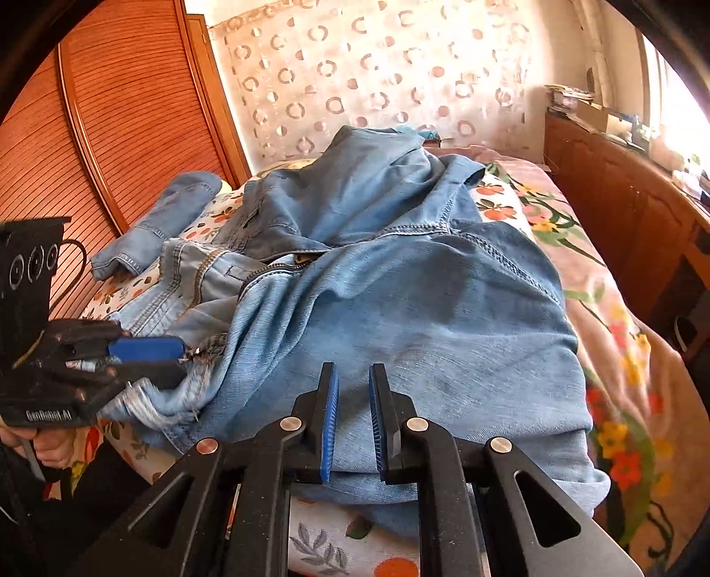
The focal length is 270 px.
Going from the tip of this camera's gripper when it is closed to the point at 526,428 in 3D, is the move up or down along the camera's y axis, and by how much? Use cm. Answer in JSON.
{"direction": "down", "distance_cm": 2.2}

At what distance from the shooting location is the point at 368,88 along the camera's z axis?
1493 millimetres

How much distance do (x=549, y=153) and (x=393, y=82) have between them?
47.85 inches

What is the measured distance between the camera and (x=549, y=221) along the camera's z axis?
68.8 cm

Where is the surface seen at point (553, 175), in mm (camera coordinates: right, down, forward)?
(1425, -908, 1420)

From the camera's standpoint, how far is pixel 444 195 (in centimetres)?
23.9

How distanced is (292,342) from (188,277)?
0.179m

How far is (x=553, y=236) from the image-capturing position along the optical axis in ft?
2.074

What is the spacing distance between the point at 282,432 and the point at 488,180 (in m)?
0.373

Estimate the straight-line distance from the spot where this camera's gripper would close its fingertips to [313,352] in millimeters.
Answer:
53

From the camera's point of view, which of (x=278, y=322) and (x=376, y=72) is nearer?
(x=278, y=322)

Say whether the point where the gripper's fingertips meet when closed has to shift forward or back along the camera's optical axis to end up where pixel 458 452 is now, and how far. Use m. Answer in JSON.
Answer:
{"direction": "back", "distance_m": 0.062}

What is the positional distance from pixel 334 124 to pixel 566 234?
1759 millimetres

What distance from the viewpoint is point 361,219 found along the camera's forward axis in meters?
0.263

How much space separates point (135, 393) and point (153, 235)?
13.97 inches

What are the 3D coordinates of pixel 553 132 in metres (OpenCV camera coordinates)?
(1.367, -1.170, 1.225)

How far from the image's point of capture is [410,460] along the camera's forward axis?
0.069m

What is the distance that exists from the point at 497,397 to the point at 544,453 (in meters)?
0.041

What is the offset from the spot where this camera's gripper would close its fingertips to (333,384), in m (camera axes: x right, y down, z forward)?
(-0.009, -0.003, -0.016)

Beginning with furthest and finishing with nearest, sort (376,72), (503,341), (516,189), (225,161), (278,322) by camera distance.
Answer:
(376,72) → (225,161) → (516,189) → (278,322) → (503,341)

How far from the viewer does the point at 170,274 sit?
275 mm

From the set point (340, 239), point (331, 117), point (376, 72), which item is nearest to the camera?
point (340, 239)

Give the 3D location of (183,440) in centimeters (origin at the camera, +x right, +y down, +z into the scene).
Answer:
(-10.7, 8.6, 13.5)

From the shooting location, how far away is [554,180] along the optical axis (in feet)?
4.634

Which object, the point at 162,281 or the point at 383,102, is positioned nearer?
the point at 162,281

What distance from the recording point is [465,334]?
0.507ft

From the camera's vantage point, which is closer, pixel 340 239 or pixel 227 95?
pixel 340 239
